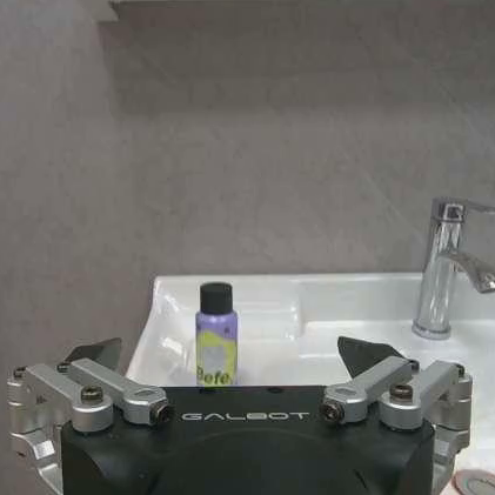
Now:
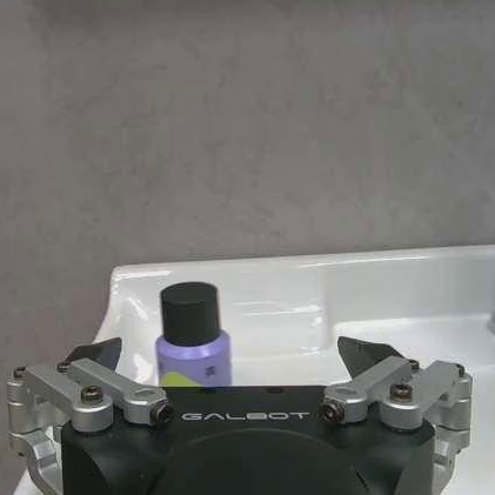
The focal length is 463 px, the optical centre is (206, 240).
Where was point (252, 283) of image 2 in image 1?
[250, 292]
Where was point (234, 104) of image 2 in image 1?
[243, 170]
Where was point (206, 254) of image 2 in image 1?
[219, 270]
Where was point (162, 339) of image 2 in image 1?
[200, 312]
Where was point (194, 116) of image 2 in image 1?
[216, 177]
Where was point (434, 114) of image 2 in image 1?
[377, 182]
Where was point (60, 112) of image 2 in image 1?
[126, 170]
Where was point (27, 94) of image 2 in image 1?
[105, 157]
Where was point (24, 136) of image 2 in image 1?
[100, 185]
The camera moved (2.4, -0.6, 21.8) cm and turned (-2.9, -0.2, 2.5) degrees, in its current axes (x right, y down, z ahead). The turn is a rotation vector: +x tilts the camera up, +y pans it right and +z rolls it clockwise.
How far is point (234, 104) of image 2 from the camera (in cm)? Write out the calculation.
In image 1: (243, 170)
Lens distortion: small
Without the rotation = (243, 170) rotated by (2.9, 0.2, -2.5) degrees = (241, 144)
Disparity in y = 144 - 104 = 40 px
Pixels from centre = 144 - 240 = -96 px
Depth = (focal length · move down - pixels from centre · move ahead) / disparity = (463 · (-0.6) - (-96) · 21.8) / 40 = (-277.8 - (-2092.8)) / 40 = 1815 / 40 = 45.4 cm
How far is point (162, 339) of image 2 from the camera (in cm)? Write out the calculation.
In image 1: (200, 312)
Lens distortion: small
Without the rotation = (200, 312) rotated by (2.9, 0.2, -2.5) degrees = (204, 288)
Disparity in y = 288 - 339 = -51 px
Pixels from centre = 288 - 240 = 48 px
Depth = (focal length · move down - pixels from centre · move ahead) / disparity = (463 · (-0.6) - 48 · 21.8) / (-51) = (-277.8 - 1046.4) / (-51) = -1324.2 / (-51) = 26.0 cm
